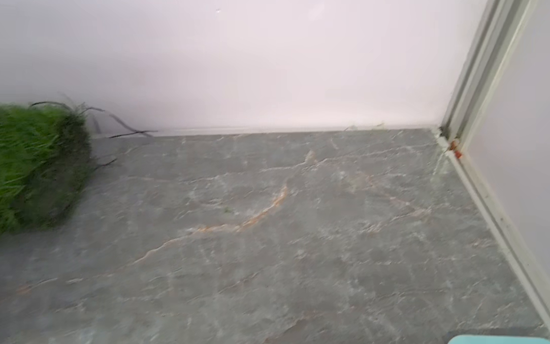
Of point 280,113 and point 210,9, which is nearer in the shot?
point 210,9

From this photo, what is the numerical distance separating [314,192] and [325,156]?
6.8cm

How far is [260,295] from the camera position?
0.307 m

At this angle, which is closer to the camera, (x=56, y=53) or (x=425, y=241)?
(x=425, y=241)

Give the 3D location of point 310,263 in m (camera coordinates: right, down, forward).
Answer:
(0.037, 0.085, 0.331)

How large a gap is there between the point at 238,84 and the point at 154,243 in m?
0.208

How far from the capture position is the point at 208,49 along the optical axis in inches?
16.41

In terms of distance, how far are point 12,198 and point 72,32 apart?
18.0 centimetres

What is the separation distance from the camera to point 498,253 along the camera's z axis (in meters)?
0.338

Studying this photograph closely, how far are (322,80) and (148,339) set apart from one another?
0.333 meters

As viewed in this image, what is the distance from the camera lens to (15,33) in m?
0.403

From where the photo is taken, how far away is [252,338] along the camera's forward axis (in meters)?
0.279

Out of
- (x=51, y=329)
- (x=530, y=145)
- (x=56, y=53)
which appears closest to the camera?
(x=51, y=329)

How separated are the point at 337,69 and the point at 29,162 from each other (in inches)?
13.93

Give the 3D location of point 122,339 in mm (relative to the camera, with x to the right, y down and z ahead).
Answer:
(-125, 130, 281)

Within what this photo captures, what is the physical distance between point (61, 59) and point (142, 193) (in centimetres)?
17.2

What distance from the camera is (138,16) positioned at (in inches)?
15.54

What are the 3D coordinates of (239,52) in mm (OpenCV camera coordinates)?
(-40, -130, 420)

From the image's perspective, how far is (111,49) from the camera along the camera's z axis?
414mm

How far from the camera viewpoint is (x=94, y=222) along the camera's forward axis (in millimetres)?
368

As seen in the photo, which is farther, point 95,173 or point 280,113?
point 280,113

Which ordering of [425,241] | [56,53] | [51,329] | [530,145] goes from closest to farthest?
[51,329] < [425,241] < [530,145] < [56,53]

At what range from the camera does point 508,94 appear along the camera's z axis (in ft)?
1.393
